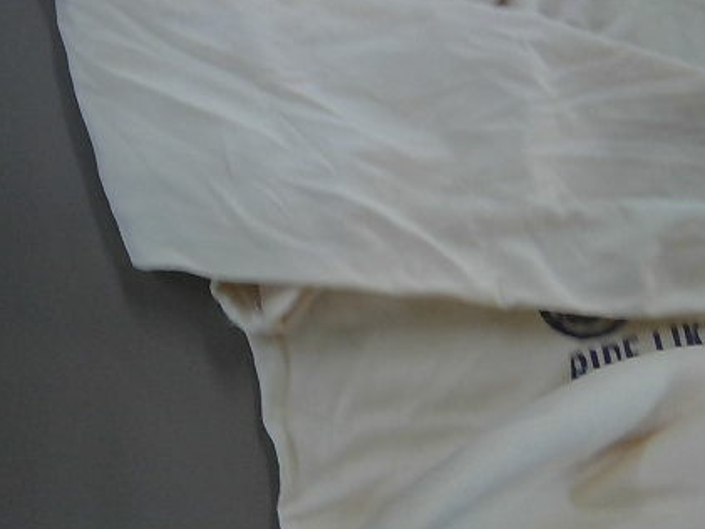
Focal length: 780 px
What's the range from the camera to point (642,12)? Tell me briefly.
Maybe 35.5cm.
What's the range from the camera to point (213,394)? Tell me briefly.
The camera is 33.6cm from point (213,394).
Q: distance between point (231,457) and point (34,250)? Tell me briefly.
Around 12.3cm, point to point.
